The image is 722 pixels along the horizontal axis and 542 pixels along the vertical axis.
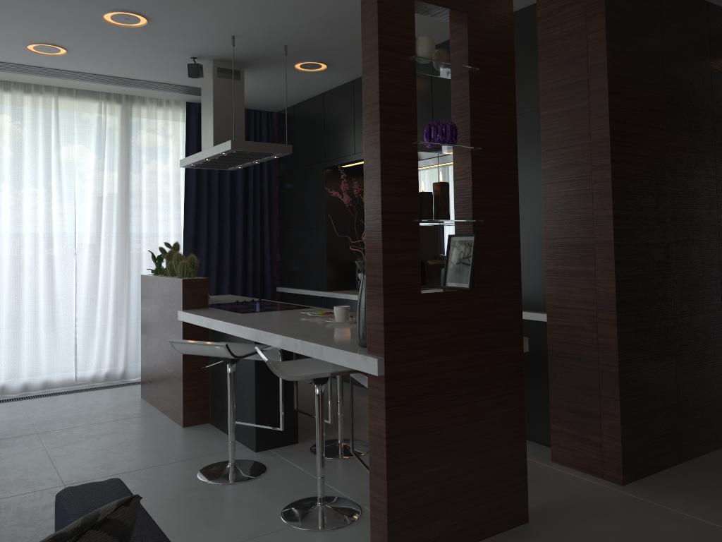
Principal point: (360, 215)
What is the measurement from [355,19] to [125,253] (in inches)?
122

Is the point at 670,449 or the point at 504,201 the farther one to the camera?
the point at 670,449

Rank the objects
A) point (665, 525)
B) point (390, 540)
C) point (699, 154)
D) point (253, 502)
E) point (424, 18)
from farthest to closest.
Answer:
point (424, 18)
point (699, 154)
point (253, 502)
point (665, 525)
point (390, 540)

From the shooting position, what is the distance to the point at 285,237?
244 inches

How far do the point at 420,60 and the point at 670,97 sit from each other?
1.74 meters

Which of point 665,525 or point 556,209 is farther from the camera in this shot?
point 556,209

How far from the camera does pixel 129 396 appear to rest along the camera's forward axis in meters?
4.93

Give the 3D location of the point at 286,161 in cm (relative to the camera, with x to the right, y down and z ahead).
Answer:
(-74, -53, 620)

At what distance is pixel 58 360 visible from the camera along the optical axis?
17.2 feet

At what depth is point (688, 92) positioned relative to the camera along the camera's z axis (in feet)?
11.4

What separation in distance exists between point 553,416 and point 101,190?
4133 millimetres

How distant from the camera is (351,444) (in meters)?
2.95

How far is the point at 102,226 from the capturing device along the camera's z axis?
553 cm

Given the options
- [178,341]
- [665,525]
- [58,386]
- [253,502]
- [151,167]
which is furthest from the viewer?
[151,167]

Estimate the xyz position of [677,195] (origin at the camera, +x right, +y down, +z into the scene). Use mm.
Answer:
(1701, -109, 3349)

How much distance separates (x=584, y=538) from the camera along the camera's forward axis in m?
2.44

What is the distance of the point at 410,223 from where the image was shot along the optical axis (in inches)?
91.3

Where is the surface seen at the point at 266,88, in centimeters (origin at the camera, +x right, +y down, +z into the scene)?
(-83, -111, 546)

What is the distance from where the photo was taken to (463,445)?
94.9 inches

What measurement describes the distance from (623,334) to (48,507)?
110 inches

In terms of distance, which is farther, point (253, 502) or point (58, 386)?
point (58, 386)

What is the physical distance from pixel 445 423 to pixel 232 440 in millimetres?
1365

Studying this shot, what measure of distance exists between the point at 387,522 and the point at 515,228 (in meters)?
1.25
